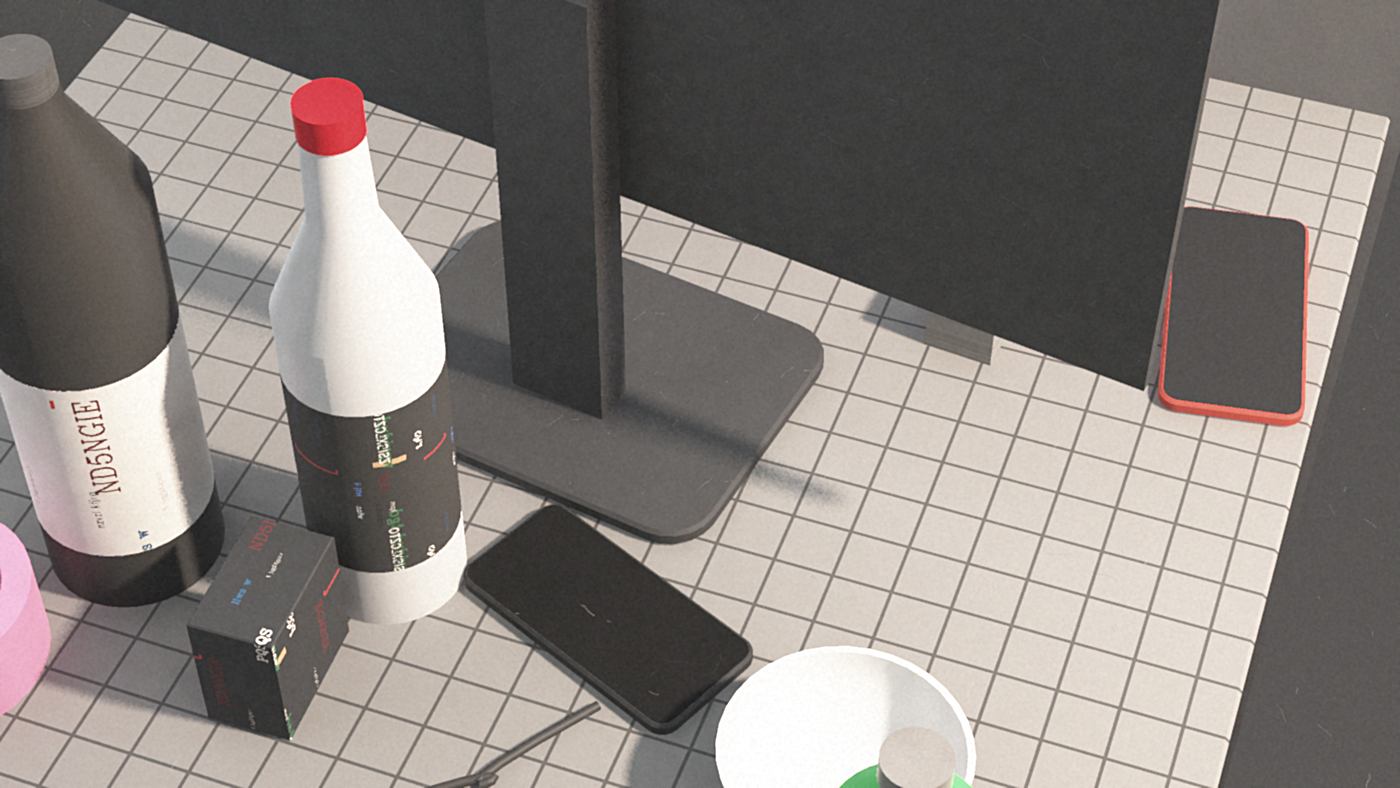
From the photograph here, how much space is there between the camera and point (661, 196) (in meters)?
1.191

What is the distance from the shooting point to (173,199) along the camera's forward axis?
1421mm

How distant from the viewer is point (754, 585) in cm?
122.4

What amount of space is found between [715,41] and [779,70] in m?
0.033

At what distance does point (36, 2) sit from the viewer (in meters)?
2.931

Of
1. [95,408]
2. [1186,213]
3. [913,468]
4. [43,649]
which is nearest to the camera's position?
[95,408]

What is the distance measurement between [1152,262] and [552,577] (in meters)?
0.344

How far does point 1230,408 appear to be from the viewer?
129.8 cm

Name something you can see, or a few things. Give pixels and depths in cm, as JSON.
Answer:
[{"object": "monitor", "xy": [778, 150], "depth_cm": 113.0}, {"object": "box", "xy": [269, 627], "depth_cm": 111.4}]

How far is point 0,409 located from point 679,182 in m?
0.400

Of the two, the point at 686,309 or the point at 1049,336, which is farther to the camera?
the point at 686,309

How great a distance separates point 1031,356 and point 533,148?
12.67 inches

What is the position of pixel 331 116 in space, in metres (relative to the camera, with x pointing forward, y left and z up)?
(1.008, 0.152, 0.114)

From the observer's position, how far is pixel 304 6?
4.036 feet

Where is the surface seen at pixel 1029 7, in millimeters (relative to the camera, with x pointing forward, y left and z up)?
(1003, -135, 158)

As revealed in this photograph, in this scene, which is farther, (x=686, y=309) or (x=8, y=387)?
(x=686, y=309)

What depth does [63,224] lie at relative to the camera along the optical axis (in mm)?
1042

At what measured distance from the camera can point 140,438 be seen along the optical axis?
1136mm
